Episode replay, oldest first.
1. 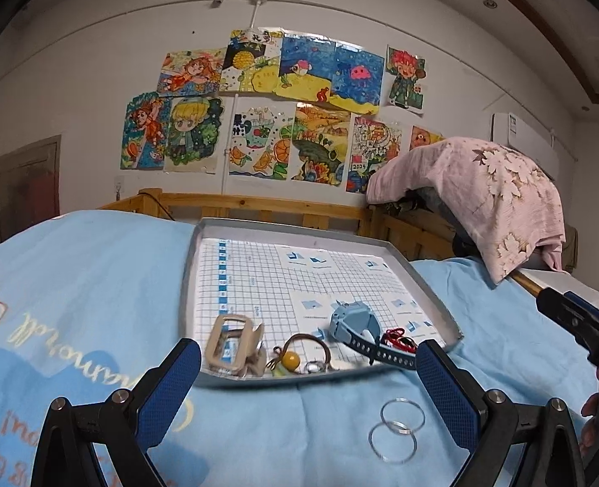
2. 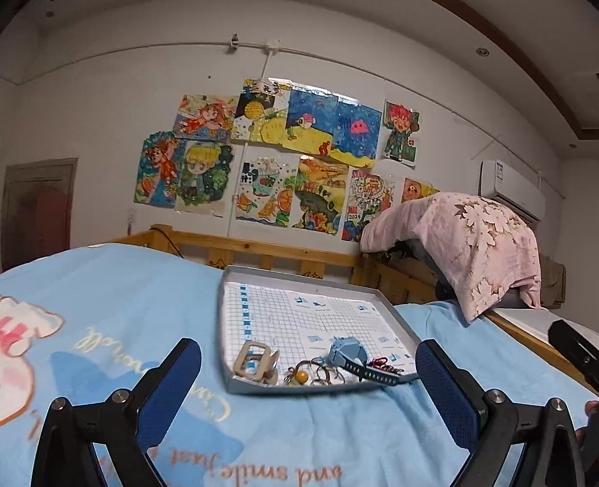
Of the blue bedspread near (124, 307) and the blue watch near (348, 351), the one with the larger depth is the blue watch.
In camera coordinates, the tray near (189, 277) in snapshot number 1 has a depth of 0.278 m.
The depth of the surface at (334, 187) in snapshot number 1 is 1.196 m.
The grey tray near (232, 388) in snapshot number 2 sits 0.263 m from the camera.
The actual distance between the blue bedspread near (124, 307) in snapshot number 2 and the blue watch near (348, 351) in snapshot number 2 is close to 0.327 m.
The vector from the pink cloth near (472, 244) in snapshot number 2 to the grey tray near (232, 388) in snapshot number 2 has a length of 0.680 m.
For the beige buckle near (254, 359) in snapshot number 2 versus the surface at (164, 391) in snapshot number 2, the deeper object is the beige buckle near (254, 359) in snapshot number 2.
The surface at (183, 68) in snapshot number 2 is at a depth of 1.064 m.
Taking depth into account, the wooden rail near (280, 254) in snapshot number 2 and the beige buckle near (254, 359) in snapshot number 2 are 0.948 m apart.
